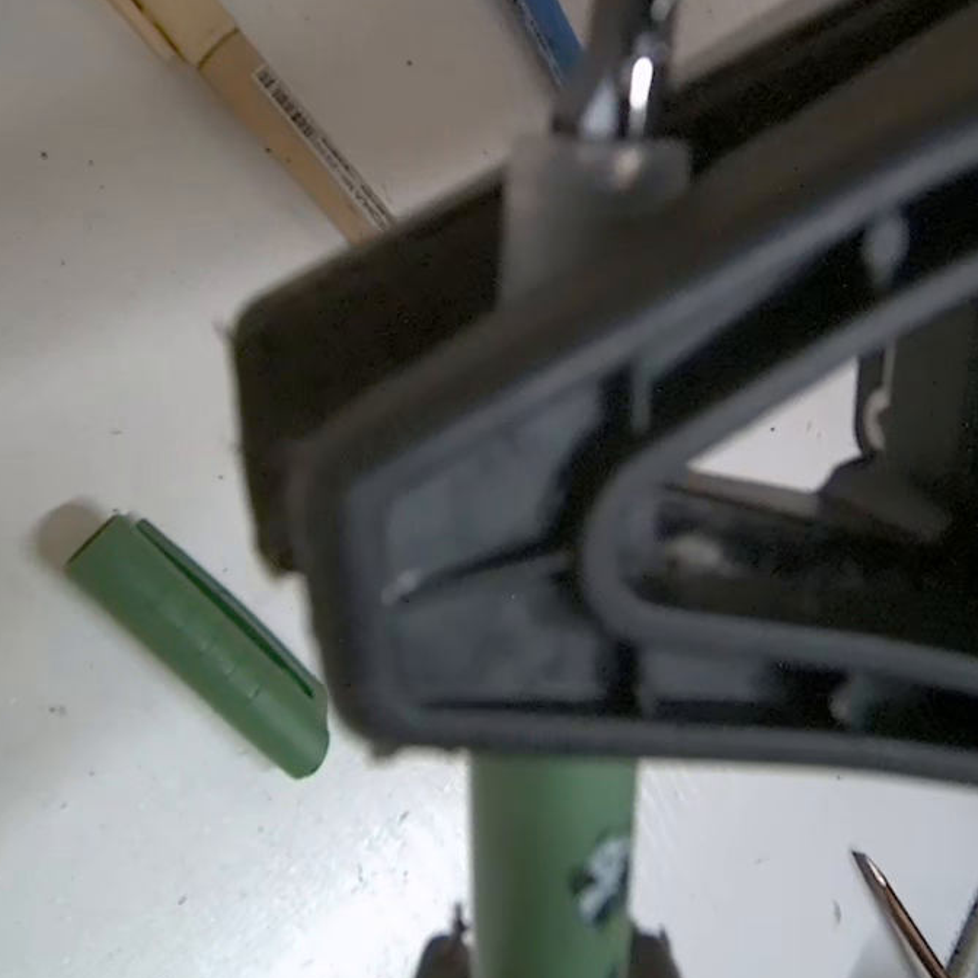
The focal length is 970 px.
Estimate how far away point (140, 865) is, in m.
0.173
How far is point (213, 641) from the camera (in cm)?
17.8
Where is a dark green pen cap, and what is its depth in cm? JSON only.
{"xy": [146, 581], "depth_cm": 17.3}
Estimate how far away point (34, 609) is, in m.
0.171
